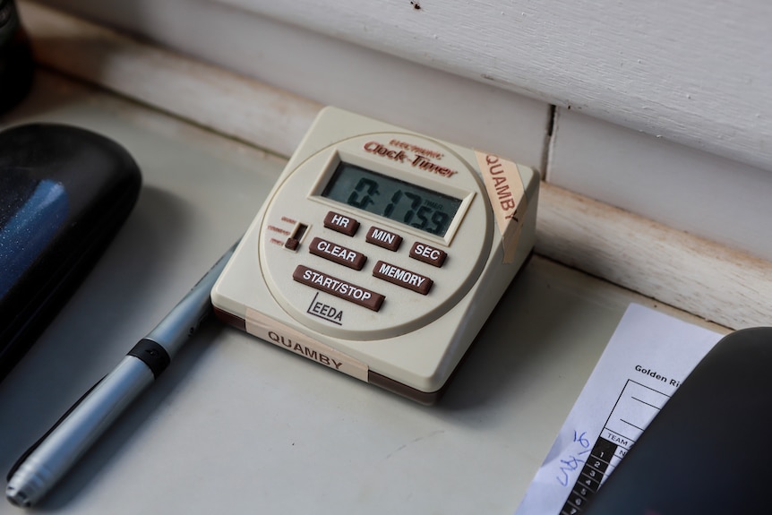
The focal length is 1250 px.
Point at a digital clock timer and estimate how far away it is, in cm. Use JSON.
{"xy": [381, 253], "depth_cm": 38.8}
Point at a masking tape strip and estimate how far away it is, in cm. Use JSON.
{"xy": [303, 345], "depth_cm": 38.8}
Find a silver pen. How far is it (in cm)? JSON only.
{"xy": [109, 395], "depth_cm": 37.6}
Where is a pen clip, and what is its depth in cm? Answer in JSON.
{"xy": [47, 434], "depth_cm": 37.0}
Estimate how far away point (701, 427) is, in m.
0.343
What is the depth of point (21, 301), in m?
0.390
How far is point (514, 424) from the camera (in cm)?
38.1
